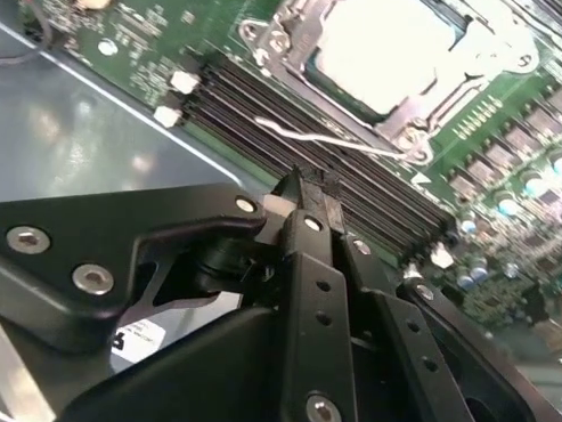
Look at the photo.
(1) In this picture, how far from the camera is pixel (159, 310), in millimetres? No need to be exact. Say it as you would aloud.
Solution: ninety-eight millimetres
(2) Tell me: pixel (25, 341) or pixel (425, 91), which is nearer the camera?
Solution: pixel (25, 341)
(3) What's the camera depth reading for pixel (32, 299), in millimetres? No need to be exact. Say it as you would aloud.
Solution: sixty-four millimetres
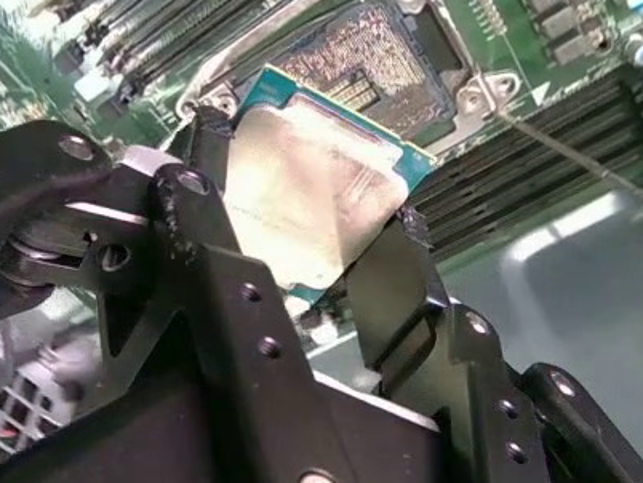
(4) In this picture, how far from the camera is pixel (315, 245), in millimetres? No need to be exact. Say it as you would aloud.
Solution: one hundred fifty-one millimetres
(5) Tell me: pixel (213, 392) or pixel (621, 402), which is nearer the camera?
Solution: pixel (213, 392)
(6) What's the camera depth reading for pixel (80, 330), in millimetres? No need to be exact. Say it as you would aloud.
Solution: two hundred ninety-eight millimetres
